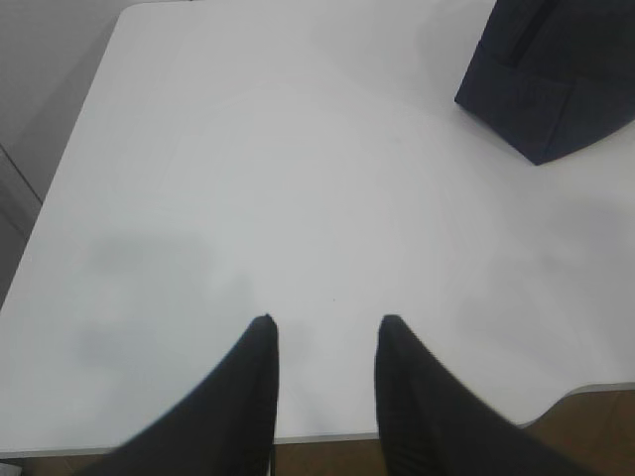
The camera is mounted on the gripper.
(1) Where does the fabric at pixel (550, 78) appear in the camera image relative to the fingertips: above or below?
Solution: above
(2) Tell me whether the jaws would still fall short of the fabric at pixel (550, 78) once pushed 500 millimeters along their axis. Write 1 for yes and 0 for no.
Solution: 0
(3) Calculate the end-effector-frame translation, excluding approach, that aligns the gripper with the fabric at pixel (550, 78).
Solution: 198 millimeters to the right; 38 millimeters up
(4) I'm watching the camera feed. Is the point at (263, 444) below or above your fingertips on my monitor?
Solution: below
